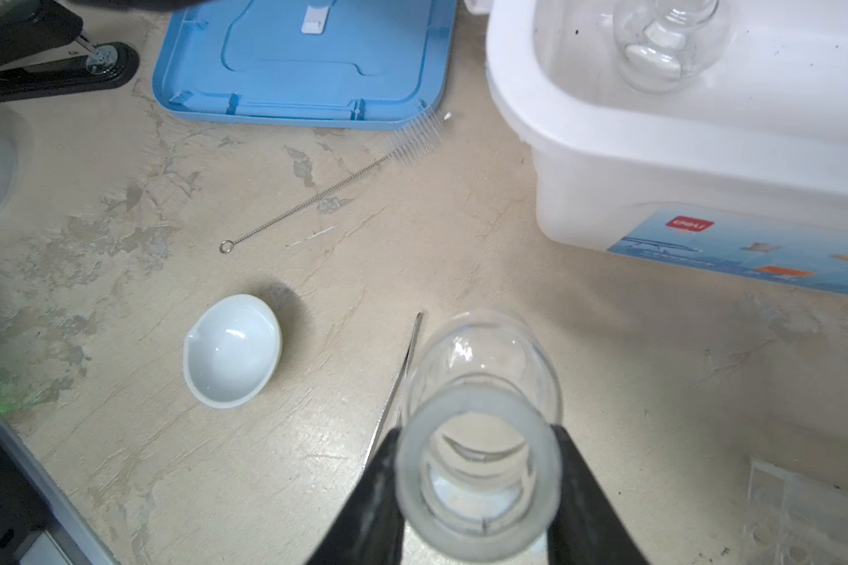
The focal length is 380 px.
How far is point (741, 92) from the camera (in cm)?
28.0
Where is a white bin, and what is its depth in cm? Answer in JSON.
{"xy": [823, 170], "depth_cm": 9.1}
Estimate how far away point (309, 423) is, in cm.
24.7
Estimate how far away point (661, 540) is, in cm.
21.7
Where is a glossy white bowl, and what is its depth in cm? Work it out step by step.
Position in the image: (234, 337)
Edge pixels: (197, 321), (267, 381)
Apparent span = sqrt((267 - 197)^2 + (381 - 321)^2) = 92 px
Physical span: about 6.2 cm
Distance = focal length * physical span / apparent span = 380 * 6.2 / 92 = 25.6 cm
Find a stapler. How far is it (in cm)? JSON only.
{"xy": [37, 33], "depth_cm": 28.8}
